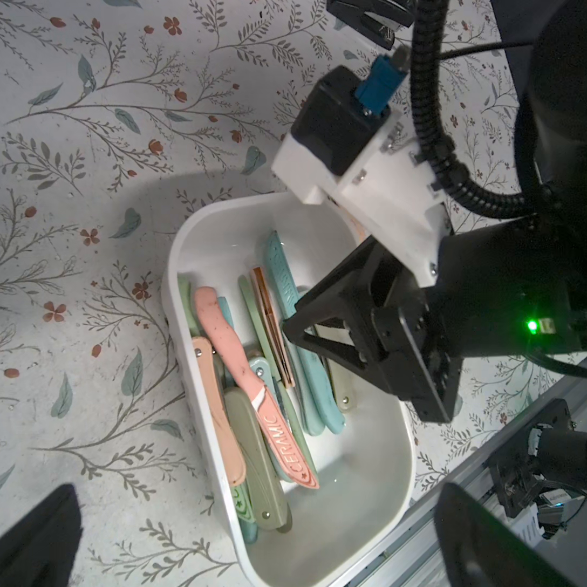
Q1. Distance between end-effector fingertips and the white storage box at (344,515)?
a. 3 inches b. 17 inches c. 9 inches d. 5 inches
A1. c

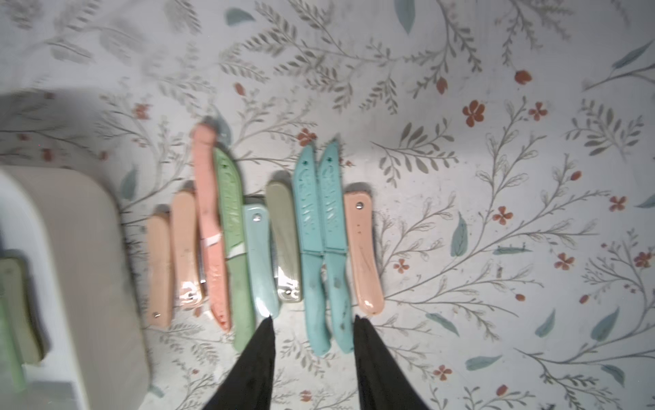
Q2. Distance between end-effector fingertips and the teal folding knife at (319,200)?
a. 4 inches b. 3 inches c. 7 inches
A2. a

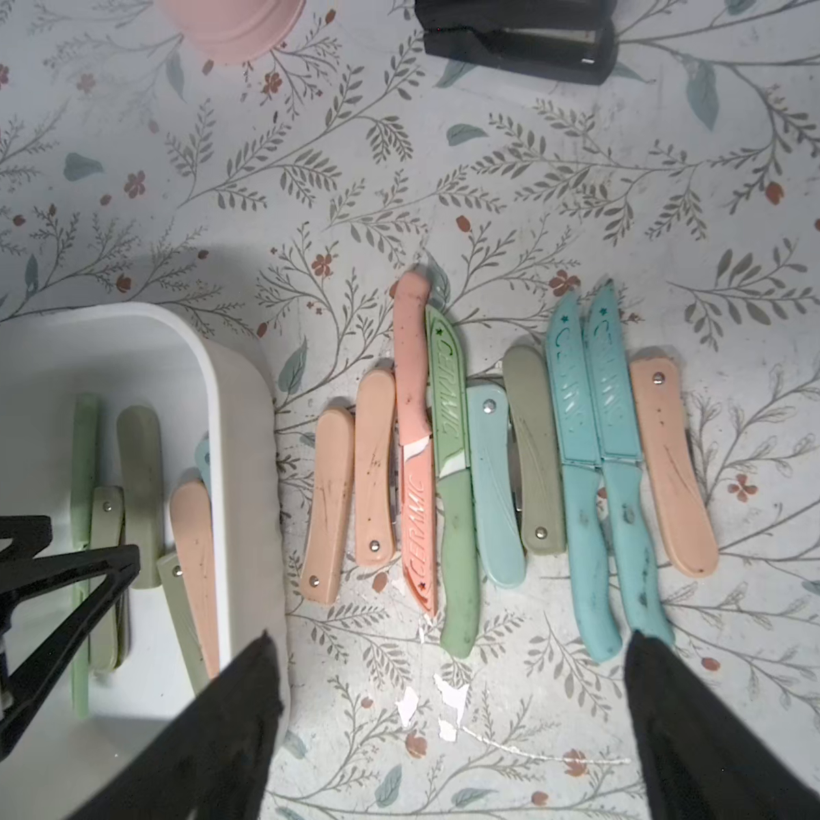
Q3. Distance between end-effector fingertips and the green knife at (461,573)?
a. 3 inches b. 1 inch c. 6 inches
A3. c

